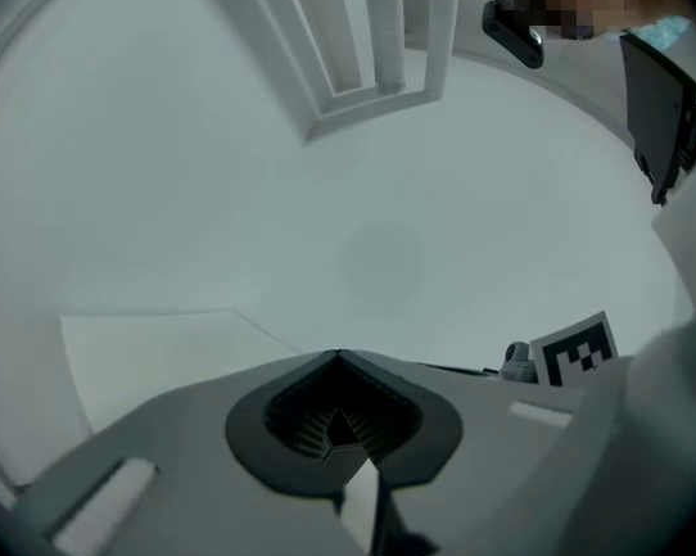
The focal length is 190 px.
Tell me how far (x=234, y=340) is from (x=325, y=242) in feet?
1.506

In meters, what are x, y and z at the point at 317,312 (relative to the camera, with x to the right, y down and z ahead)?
(-0.108, 0.126, 0.690)

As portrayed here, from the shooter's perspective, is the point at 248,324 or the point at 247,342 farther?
the point at 248,324

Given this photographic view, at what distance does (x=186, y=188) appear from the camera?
0.393m

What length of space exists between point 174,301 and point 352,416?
2.151ft

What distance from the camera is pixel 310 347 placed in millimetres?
687

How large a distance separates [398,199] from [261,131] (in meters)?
0.551

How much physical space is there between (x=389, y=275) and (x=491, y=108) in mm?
966

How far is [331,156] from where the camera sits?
28.81 inches

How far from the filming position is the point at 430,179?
0.645 metres

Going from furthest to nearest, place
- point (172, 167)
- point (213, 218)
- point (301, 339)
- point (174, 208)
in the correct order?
point (301, 339) > point (213, 218) > point (174, 208) > point (172, 167)

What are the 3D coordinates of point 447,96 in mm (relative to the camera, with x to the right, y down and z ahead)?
(495, -864, 650)

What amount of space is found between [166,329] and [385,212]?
781 millimetres

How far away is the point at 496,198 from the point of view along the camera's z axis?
0.590 meters

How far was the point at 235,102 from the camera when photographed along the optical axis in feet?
1.265

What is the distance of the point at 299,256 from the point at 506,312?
770 mm

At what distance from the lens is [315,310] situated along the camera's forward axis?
2.272 ft

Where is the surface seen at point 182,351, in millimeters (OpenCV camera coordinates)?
(-398, 188, 375)

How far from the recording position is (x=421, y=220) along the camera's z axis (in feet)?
2.109

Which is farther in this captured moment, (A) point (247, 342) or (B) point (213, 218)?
(A) point (247, 342)

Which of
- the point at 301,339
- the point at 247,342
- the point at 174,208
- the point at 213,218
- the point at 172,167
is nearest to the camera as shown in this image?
the point at 172,167

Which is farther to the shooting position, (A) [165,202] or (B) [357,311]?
(B) [357,311]

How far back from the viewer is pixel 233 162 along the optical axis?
1.608 feet
